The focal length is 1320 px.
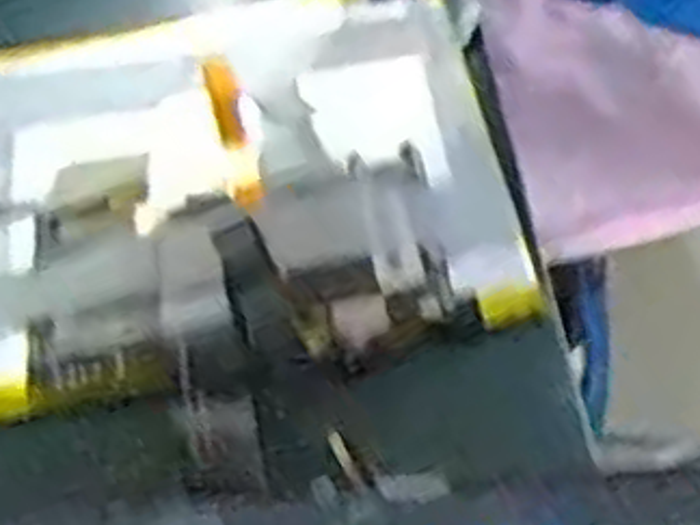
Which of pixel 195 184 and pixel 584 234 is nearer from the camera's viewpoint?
pixel 195 184

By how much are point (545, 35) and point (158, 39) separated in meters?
0.392

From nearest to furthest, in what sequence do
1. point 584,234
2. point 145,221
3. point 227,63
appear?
point 145,221 < point 227,63 < point 584,234

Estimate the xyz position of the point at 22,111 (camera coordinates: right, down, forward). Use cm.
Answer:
(-8.5, -3.9, 34.6)

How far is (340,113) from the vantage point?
1.087 feet

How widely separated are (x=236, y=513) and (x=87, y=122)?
0.146 metres

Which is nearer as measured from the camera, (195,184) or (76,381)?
(76,381)

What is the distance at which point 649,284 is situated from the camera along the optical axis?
137.0 centimetres

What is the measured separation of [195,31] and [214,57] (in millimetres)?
12

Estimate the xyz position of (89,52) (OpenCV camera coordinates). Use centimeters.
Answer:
(-7.0, -5.6, 35.8)

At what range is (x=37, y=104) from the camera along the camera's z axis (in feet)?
1.139

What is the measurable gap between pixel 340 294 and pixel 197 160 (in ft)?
0.202

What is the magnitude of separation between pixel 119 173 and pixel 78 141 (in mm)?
18

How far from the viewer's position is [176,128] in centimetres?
33.5

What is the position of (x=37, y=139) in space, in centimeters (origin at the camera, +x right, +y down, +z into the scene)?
(-7.9, -3.1, 33.8)

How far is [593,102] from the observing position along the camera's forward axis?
766mm

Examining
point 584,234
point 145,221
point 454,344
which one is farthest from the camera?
point 584,234

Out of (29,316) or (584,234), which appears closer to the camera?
(29,316)

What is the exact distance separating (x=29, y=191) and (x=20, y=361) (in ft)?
0.189

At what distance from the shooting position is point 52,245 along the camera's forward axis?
0.306 m

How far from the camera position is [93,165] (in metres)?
0.327

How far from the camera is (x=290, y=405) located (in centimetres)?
26.8

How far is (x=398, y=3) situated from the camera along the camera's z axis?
0.356m
